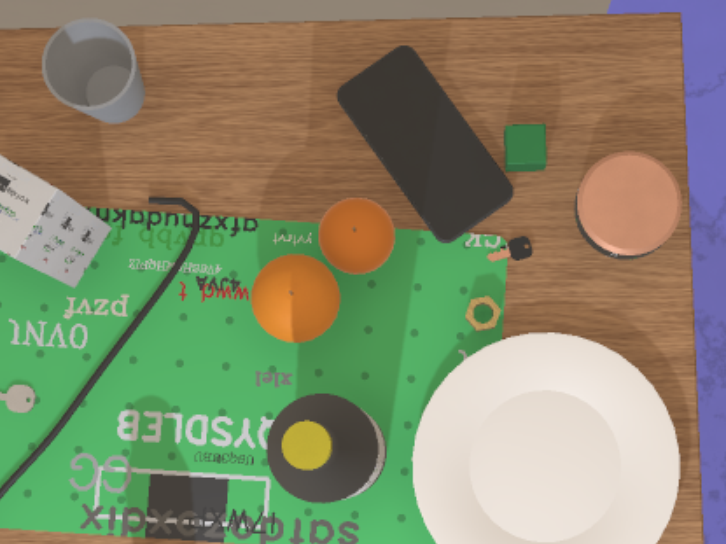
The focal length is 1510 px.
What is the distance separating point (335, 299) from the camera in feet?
3.939

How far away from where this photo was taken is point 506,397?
1.224 m

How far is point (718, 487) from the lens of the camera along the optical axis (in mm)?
2112

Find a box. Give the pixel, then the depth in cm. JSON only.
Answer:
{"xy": [6, 205], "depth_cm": 109.3}

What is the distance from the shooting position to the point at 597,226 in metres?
1.211

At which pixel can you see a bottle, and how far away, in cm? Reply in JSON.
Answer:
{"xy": [324, 448], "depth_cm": 93.2}

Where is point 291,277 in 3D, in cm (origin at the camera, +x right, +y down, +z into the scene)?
(-5.6, 0.4, 118.8)

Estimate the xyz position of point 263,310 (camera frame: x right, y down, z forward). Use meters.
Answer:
(-0.078, 0.030, 1.193)

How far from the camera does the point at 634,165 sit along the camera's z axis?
1.216m

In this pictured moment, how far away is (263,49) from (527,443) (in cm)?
39.3

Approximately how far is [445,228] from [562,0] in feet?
2.288

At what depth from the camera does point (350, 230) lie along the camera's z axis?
1.197m

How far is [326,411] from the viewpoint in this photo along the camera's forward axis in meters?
1.019

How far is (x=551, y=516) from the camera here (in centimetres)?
121.0

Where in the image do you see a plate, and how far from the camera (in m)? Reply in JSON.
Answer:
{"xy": [546, 466], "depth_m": 1.216}

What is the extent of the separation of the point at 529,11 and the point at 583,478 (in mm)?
836

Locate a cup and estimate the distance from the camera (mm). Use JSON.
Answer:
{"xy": [93, 70], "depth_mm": 1277}
